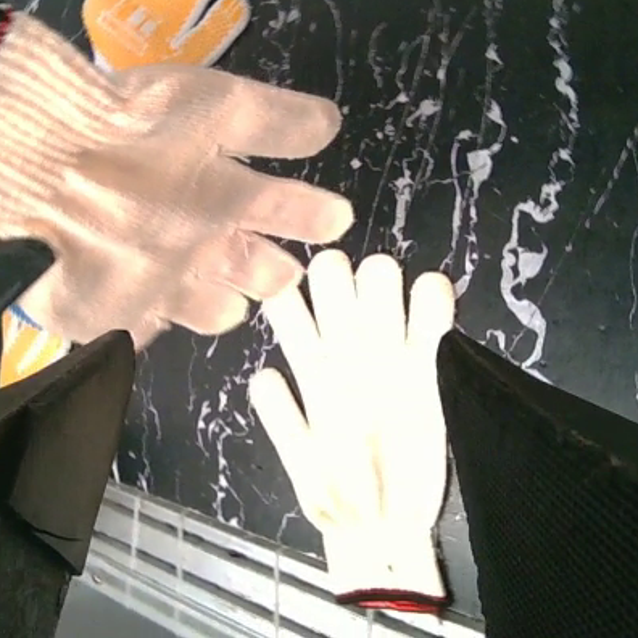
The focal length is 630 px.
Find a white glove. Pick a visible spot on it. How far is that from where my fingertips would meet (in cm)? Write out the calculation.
Where the fingertips would meet: at (285, 343), depth: about 14.9 cm
White glove: at (364, 453), depth: about 38.7 cm
Ahead = object depth - fingertip depth = 38.7 - 14.9 = 23.8 cm
Right of the fingertips: about 4.5 cm
Down from the fingertips: about 9.9 cm
Distance = sqrt(ahead^2 + right^2 + down^2) = sqrt(23.8^2 + 4.5^2 + 9.9^2) = 26.2 cm
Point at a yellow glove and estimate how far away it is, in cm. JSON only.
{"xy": [142, 15], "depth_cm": 48.5}
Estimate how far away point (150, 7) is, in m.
0.484
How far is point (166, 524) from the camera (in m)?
0.486
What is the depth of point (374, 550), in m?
0.377
